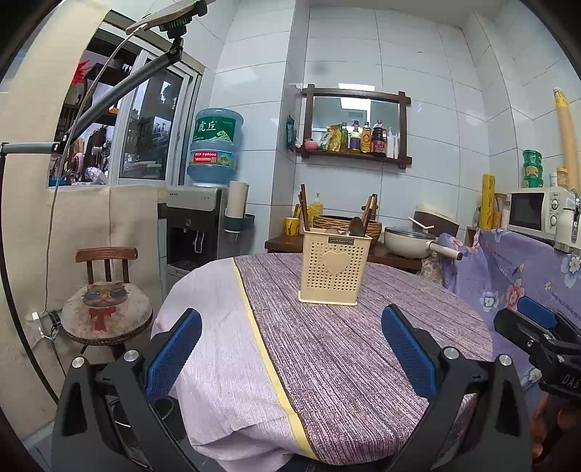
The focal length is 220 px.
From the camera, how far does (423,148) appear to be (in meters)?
1.218

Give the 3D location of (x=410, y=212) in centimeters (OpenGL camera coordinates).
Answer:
(79.2, 20.7, -132.0)

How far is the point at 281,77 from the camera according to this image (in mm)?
1008

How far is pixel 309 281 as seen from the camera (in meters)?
0.459

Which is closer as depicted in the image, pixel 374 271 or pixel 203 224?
pixel 374 271

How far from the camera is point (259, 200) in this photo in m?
1.159

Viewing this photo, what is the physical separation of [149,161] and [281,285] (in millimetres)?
955

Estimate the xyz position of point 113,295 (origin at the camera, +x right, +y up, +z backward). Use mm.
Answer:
(-564, -162, -525)

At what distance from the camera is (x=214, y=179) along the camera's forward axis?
1007 millimetres

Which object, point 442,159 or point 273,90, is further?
point 442,159

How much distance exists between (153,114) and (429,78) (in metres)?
1.861

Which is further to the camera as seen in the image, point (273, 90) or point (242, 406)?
point (273, 90)

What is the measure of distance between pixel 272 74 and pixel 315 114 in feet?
1.523

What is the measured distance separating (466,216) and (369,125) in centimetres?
93.3

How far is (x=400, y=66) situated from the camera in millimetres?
1119

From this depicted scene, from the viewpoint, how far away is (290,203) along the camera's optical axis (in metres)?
1.465

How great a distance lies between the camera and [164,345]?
72mm

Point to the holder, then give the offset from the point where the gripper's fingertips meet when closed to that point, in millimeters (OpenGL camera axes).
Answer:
(333, 267), offset (87, -14, -319)
